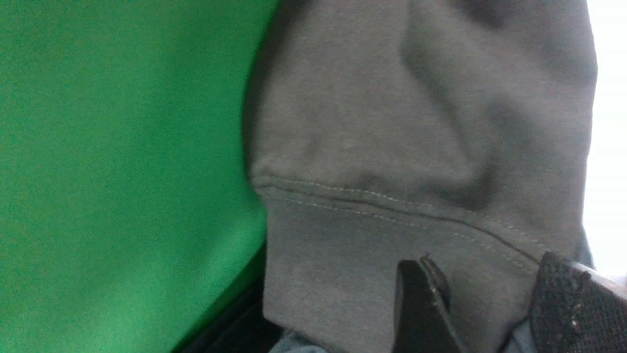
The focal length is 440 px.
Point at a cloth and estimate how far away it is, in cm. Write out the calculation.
Location: (419, 107)
Edge pixels: (250, 176), (584, 176)
Apparent size = 584 − 250 = 334 px
Real size ≈ 9.9 cm
Distance = focal length × real size / apparent size = 440 × 9.9 / 334 = 13.0 cm
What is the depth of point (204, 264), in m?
0.147
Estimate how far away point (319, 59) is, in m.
0.150
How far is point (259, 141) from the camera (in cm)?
15.2
